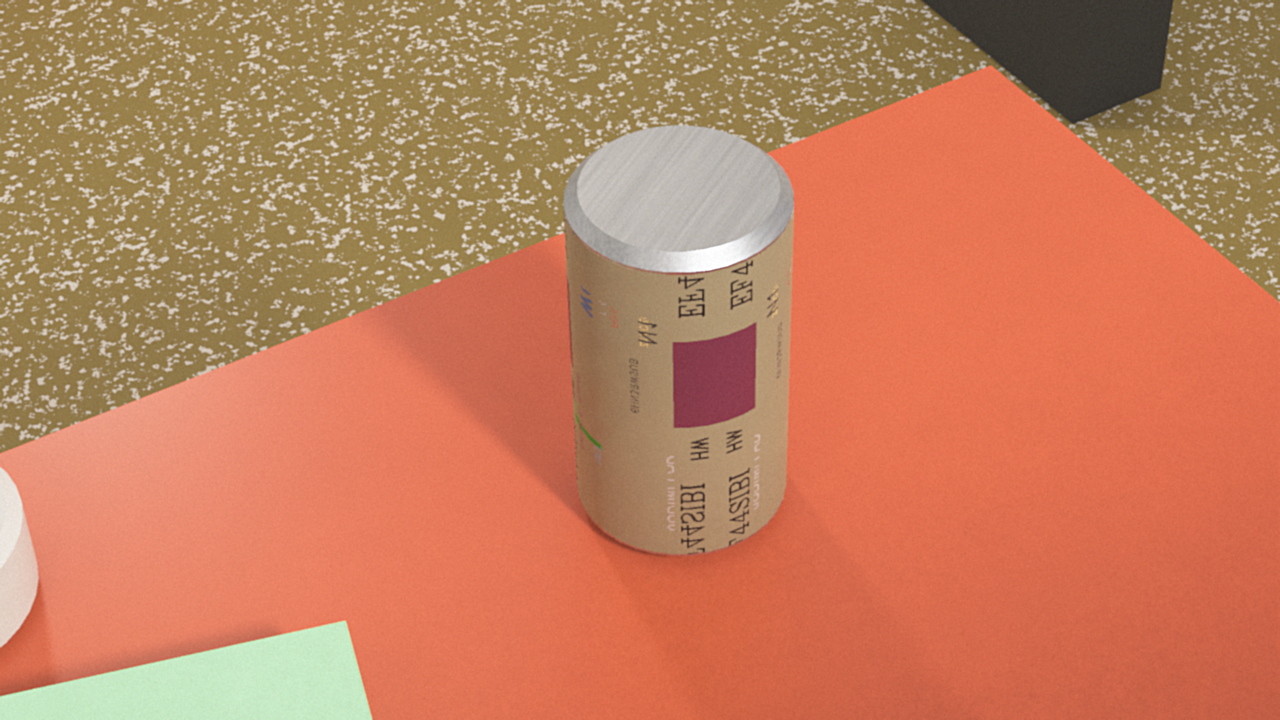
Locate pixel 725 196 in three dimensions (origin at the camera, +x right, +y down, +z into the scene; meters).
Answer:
(0.024, -0.046, 0.730)

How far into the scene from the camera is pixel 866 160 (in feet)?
3.08

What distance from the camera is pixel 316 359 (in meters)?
0.86

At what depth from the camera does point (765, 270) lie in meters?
0.72

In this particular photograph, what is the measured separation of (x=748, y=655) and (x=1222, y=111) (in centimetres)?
160.9

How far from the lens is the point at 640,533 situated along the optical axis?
2.577 ft

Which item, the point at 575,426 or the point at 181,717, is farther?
the point at 575,426

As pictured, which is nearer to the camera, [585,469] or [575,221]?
[575,221]

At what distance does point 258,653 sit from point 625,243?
0.15m

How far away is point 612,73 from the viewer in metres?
2.33

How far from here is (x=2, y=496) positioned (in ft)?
2.52

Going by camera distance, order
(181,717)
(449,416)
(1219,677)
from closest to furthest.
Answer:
(181,717) < (1219,677) < (449,416)

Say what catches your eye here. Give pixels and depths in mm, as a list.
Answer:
- can (680, 337): 728 mm

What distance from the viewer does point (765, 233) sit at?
72.0 centimetres

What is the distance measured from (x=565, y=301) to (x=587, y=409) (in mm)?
121

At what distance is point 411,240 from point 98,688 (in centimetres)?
145.8

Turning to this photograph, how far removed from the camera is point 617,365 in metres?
0.74

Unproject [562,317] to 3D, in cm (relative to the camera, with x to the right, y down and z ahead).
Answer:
(-2.6, -1.4, 87.8)
